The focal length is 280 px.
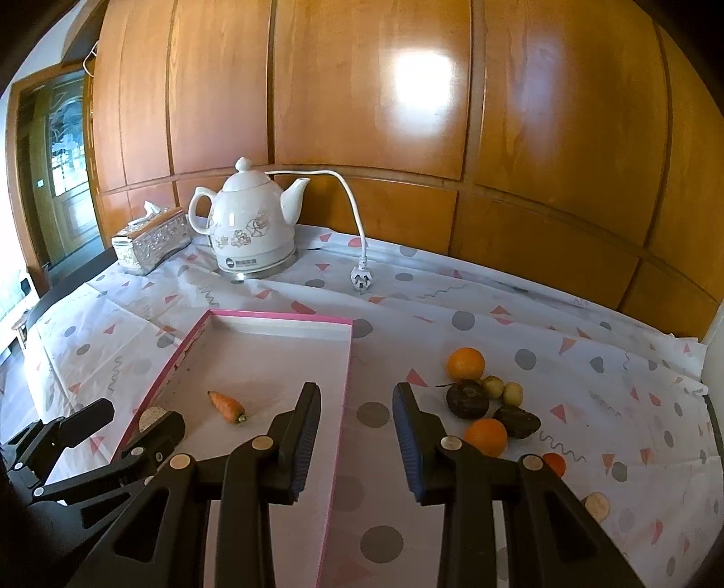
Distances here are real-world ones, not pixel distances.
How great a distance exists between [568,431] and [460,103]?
0.47 m

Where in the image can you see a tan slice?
(596, 507)

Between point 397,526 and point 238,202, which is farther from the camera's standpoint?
point 238,202

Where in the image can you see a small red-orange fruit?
(554, 464)

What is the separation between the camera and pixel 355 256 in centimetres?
48.6

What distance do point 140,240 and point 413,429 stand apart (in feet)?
1.97

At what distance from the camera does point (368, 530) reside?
15.7cm

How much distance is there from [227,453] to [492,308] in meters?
0.39

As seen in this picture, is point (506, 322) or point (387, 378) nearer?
point (387, 378)

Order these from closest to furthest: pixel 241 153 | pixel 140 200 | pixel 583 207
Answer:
pixel 583 207 < pixel 241 153 < pixel 140 200

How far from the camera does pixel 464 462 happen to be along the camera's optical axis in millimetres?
66

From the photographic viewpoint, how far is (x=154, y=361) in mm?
275

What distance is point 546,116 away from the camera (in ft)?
0.88

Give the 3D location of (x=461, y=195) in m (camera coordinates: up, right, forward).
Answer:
(0.199, 0.176, 0.411)

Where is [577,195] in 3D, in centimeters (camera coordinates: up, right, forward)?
(19.6, 36.2, 31.5)

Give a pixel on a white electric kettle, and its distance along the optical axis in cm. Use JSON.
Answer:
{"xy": [254, 226], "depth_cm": 38.7}

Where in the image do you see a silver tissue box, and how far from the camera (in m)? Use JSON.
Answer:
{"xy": [152, 247], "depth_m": 0.461}

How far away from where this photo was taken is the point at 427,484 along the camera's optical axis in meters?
0.06

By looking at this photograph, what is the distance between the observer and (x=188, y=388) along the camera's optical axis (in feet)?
0.81

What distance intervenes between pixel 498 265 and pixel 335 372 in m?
0.35

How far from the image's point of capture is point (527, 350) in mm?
314
